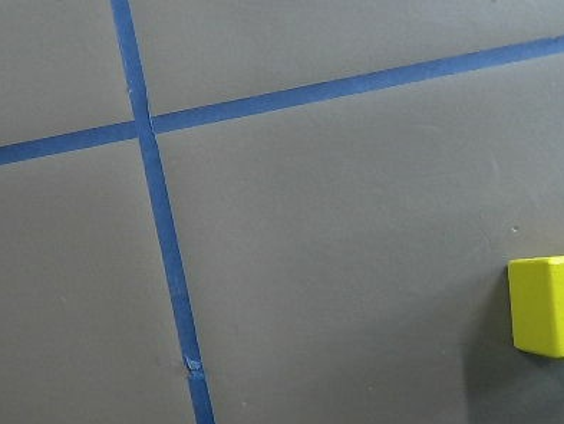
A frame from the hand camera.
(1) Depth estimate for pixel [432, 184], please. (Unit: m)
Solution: 0.377
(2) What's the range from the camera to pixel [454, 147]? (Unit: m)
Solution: 0.380
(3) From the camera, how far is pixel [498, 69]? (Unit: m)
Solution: 0.387
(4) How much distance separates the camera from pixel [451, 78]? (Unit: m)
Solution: 0.385
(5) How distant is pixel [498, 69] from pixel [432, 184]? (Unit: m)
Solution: 0.075
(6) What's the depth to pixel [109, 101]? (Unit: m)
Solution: 0.368
